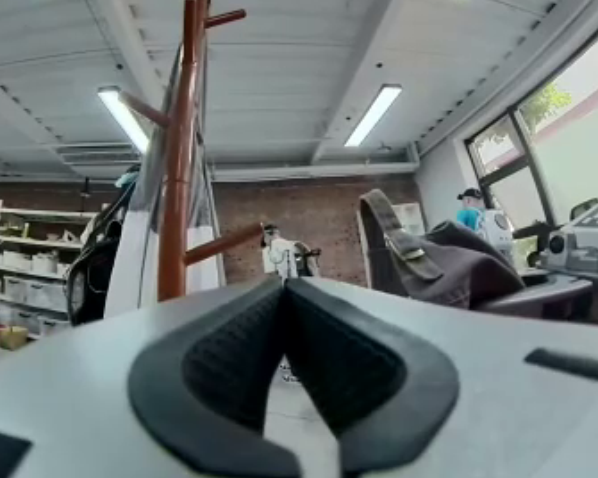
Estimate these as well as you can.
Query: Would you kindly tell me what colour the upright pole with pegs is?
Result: Reddish brown
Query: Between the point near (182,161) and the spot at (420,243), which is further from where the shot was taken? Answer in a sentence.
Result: That would be the point near (182,161).
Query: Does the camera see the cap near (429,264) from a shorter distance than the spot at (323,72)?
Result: yes
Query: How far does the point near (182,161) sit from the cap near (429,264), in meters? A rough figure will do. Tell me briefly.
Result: About 0.3 m.
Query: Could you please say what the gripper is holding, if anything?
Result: Nothing
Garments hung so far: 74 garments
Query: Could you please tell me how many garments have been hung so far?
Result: 74 garments
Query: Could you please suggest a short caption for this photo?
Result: Gripper view of a workshop with a coat rack
